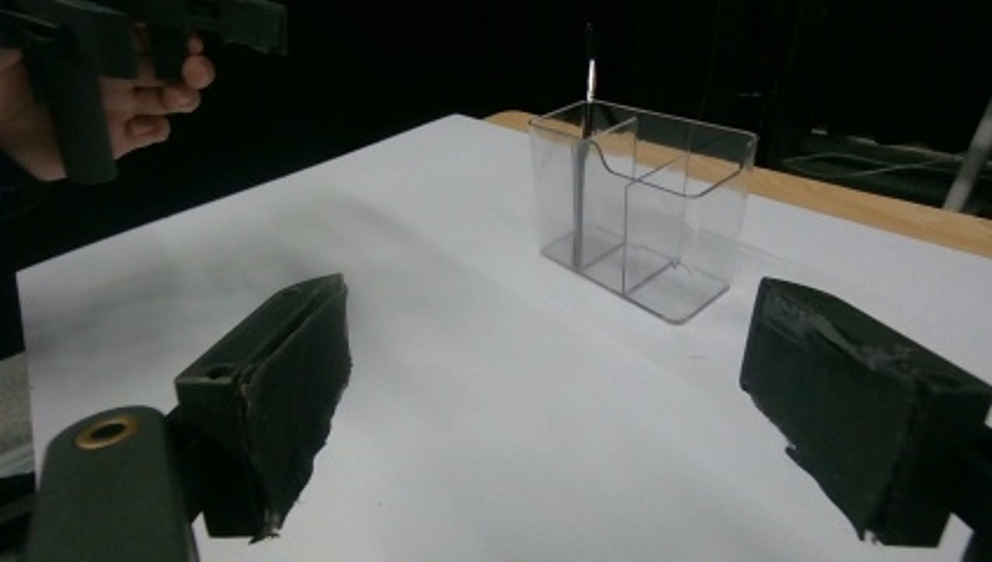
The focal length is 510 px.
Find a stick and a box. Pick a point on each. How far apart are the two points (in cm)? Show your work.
Stick: at (583, 146), depth: about 29.8 cm
Box: at (642, 204), depth: about 28.1 cm
Gap in the image plane: about 4.7 cm
Depth gap = 29.8 - 28.1 = 1.7 cm
Distance = sqrt(gap in the image plane^2 + depth gap^2) = sqrt(4.7^2 + 1.7^2) = 5.0 cm
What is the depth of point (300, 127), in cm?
123.8
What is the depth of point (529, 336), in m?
0.313
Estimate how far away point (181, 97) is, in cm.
29.1
